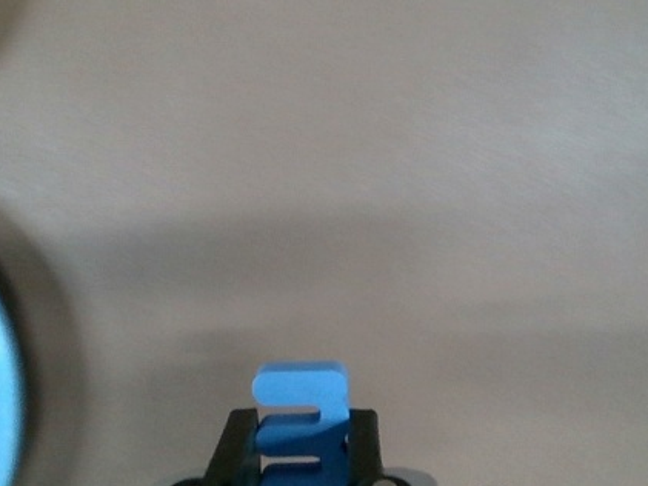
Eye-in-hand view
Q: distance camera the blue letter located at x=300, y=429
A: 0.145 meters.
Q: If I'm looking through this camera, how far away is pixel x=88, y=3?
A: It's roughly 0.263 meters from the lens.
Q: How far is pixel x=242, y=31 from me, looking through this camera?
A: Its depth is about 0.259 meters.
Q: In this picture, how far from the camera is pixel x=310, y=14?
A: Roughly 0.255 meters.
